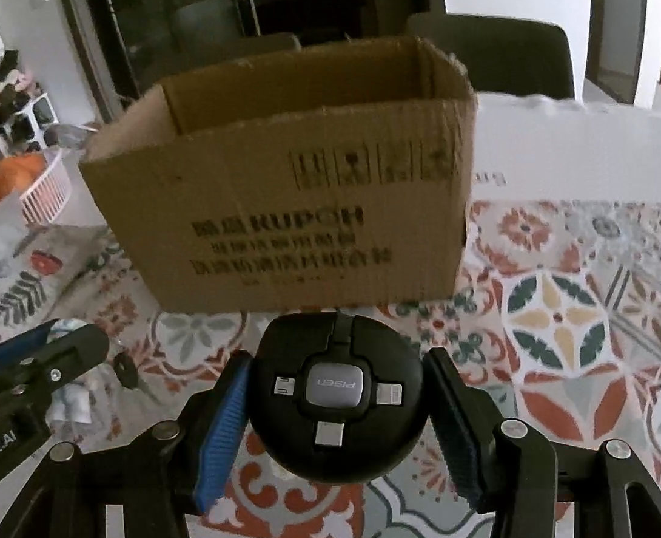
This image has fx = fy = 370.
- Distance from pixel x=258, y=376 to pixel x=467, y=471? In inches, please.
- 2.5 inches
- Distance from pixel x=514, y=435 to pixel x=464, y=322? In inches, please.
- 7.2 inches
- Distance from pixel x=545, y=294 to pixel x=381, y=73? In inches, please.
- 8.5 inches
